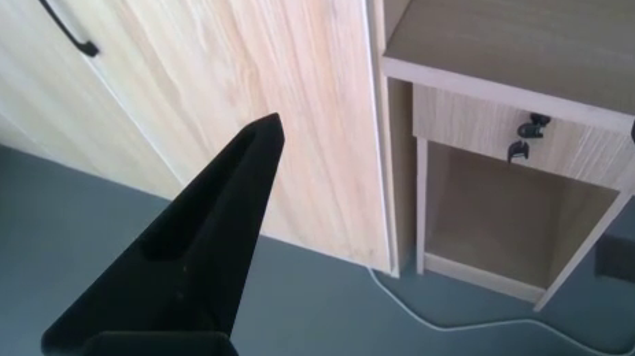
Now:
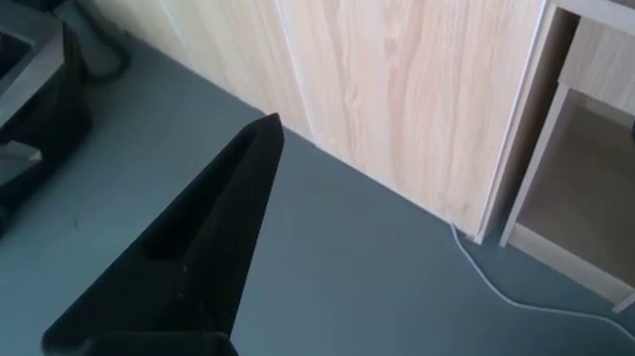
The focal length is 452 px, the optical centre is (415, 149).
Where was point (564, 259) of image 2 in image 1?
[478, 275]
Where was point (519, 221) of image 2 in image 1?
[427, 251]
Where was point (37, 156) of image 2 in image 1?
out of view
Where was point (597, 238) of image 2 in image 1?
[503, 249]
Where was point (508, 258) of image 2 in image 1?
[427, 284]
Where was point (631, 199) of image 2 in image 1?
[529, 202]
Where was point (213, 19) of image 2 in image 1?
[55, 115]
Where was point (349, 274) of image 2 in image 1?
[270, 341]
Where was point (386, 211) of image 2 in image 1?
[299, 265]
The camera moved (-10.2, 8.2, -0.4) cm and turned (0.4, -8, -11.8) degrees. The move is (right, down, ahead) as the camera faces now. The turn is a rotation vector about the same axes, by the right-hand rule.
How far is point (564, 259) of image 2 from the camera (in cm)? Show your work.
Same point in image 1: (478, 275)
Lens distortion: small
Without the rotation = (478, 275) rotated by (-0.4, 8, 11.8) degrees = (515, 299)
Shift in x = 515 - 564 = -49 px
Pixels from centre = 515 - 415 = 100 px
Depth = (focal length * move right - pixels from centre * move ahead) / shift = (452 * (-10.2) - 100 * (-0.4)) / (-49) = (-4610.4 - (-40)) / (-49) = -4570.4 / (-49) = 93.3 cm
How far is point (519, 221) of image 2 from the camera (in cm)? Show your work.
Same point in image 1: (427, 251)
Lens distortion: small
Without the rotation = (427, 251) rotated by (-0.4, 8, 11.8) degrees = (469, 262)
Shift in x = 469 - 519 = -50 px
Pixels from centre = 469 - 415 = 54 px
Depth = (focal length * move right - pixels from centre * move ahead) / shift = (452 * (-10.2) - 54 * (-0.4)) / (-50) = (-4610.4 - (-21.6)) / (-50) = -4588.8 / (-50) = 91.8 cm
